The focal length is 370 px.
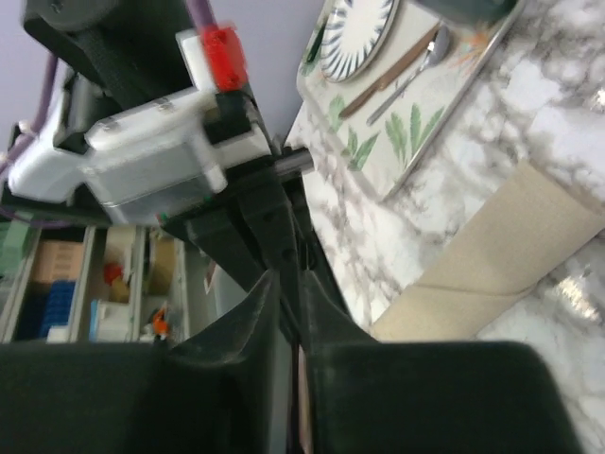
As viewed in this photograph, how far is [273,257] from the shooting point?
0.647 feet

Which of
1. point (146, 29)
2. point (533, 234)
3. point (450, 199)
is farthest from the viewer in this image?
point (450, 199)

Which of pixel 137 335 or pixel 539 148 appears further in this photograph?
pixel 137 335

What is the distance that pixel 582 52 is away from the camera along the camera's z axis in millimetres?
313

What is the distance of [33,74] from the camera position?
63.4 cm

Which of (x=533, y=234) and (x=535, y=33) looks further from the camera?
(x=535, y=33)

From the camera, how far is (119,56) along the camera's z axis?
0.162 meters

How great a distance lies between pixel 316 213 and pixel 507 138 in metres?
0.369

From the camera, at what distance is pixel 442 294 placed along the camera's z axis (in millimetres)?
373

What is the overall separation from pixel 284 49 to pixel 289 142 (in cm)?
18.9

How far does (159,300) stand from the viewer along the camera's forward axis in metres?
2.592

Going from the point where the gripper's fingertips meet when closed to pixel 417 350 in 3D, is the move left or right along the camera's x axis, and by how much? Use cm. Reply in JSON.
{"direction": "right", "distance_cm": 1.6}

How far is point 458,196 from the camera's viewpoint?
408 mm

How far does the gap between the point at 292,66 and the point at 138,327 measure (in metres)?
1.972

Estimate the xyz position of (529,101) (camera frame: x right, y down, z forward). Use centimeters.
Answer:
(21.3, -12.0, 34.8)

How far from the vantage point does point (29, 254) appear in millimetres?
2263

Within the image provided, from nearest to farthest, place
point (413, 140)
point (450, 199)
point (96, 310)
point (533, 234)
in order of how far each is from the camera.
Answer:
point (533, 234)
point (450, 199)
point (413, 140)
point (96, 310)

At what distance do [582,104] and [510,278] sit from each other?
15.7 cm

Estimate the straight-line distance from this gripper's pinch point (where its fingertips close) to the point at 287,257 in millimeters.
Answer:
52

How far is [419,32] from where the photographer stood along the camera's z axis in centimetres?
48.1

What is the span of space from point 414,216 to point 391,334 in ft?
0.480

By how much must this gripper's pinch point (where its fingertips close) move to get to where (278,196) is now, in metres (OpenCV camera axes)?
(-0.006, -0.035, 0.024)

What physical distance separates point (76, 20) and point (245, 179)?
0.093 metres

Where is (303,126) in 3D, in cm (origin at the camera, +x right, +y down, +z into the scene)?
(-0.2, -21.4, 77.5)

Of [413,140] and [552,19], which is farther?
[413,140]

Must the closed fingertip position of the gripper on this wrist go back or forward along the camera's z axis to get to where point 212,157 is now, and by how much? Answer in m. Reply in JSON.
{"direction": "back", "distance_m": 0.024}

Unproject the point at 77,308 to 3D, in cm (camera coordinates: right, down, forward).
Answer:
(-131.0, 46.0, 212.0)
